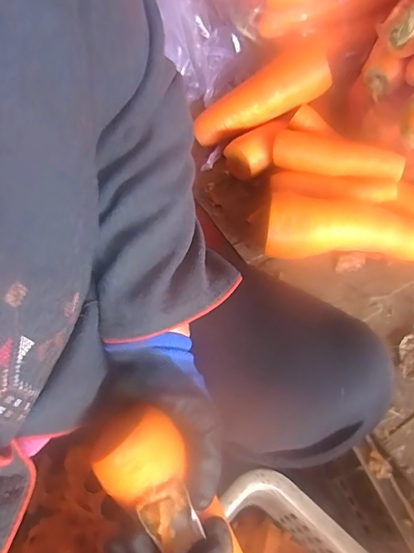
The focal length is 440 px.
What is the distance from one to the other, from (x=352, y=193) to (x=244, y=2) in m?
0.302

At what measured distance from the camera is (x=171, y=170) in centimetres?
33.6

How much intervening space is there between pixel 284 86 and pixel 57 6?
0.446m

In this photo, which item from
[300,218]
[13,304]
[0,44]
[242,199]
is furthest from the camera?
[242,199]

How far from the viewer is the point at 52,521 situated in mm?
614

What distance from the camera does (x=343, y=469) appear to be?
539 mm

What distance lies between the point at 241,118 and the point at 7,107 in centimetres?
46.9

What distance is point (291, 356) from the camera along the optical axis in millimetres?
395

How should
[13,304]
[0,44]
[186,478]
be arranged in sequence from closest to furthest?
[0,44] → [13,304] → [186,478]

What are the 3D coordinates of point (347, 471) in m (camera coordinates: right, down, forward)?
(0.181, 0.250, 0.536)

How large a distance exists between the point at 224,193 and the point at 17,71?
453mm

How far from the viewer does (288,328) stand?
1.320 feet

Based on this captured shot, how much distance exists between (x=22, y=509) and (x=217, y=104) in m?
0.508

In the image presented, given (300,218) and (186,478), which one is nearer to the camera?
(186,478)

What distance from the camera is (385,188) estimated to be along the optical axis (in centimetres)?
53.0

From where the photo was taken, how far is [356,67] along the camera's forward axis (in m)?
0.610

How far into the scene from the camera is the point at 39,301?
206mm

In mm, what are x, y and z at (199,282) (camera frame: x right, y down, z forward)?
(-5, 6, 346)

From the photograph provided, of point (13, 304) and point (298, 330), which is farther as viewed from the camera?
point (298, 330)

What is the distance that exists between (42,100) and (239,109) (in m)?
0.455

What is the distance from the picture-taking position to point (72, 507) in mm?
607

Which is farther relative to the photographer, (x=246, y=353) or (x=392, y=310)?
(x=392, y=310)

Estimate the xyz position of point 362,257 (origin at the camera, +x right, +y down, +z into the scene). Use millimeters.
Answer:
(192, -22, 536)
